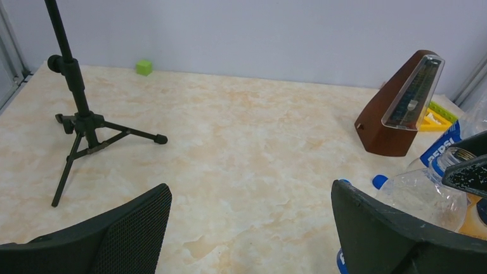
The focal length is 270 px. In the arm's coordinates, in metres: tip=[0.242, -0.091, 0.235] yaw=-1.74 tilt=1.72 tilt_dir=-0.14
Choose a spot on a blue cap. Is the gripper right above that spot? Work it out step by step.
Blue cap: pixel (376, 178)
Where the gripper would land: below the picture
Offset right in the picture: about 0.270 m
Offset up in the picture: about 0.244 m
Picture right, in the arm's axes = (cos(yaw), sin(yaw)) = (cos(-1.74), sin(-1.74)) = (-0.168, -0.986)
Picture up, in the arm's axes = (-sin(yaw), cos(yaw)) = (0.986, -0.168)
Move = offset right * picture right + offset up * picture up = 0.270 * (-0.168, -0.986) + 0.244 * (0.986, -0.168) = (0.195, -0.307) m
Goal = tip + move = (0.242, -0.091) + (0.195, -0.307) = (0.437, -0.398) m
Length of the move = sqrt(0.195^2 + (-0.307)^2) = 0.364 m
Lined up (within 0.02 m)? 0.364 >= 0.02, so no
